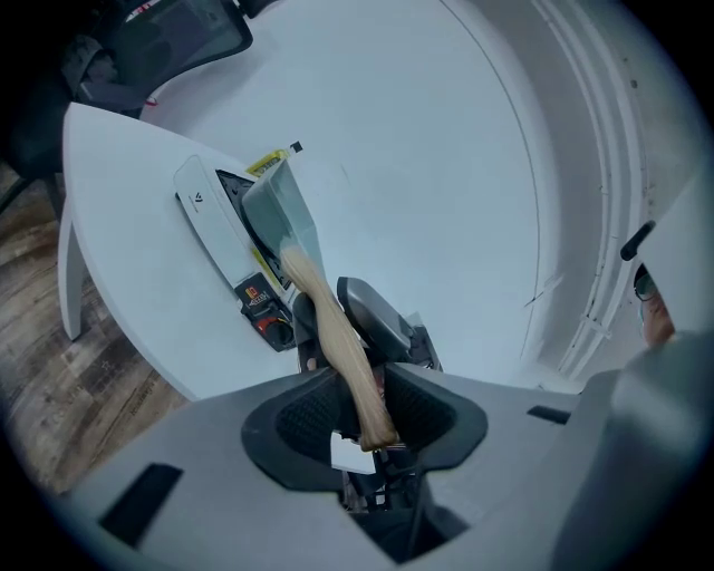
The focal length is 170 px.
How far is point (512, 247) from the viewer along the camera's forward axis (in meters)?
0.825

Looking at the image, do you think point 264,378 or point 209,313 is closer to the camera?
point 209,313

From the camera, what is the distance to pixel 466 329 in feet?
3.339

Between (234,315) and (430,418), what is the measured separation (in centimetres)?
28.7

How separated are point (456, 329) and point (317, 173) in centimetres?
117.4

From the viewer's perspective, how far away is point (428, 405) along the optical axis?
0.067 m

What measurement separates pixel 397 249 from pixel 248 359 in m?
0.687

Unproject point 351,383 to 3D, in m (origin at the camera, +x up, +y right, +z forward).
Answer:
(-0.062, -0.004, 0.097)

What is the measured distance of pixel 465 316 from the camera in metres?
0.966

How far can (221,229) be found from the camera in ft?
0.640

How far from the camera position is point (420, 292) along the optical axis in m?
0.848

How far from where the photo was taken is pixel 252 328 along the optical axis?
25.9 cm

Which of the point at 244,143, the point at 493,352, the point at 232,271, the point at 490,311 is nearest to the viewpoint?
the point at 232,271

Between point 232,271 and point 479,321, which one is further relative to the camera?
point 479,321

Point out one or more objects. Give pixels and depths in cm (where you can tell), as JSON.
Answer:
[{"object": "stove", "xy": [218, 229], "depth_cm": 19.4}, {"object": "pan", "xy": [279, 212]}]

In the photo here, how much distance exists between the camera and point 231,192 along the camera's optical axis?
21.5 cm

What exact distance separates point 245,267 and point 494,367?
83.23 inches

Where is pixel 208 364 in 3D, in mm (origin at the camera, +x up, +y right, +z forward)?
(-97, -182, 153)
